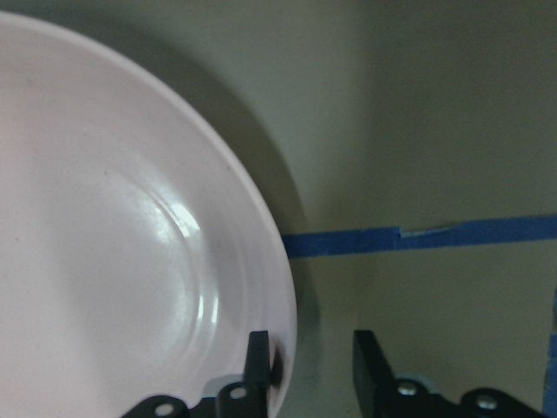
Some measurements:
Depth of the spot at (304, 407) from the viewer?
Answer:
~18.0 centimetres.
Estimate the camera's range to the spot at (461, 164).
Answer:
~14.7 centimetres.
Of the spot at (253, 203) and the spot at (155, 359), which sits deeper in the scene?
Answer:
The spot at (155, 359).
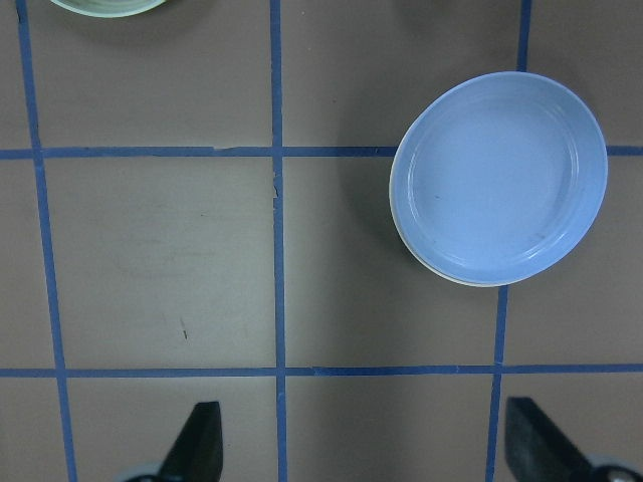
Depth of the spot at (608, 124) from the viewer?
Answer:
~47.3 centimetres.
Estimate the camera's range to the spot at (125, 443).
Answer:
~52.9 centimetres.
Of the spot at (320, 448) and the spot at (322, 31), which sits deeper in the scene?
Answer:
The spot at (320, 448).
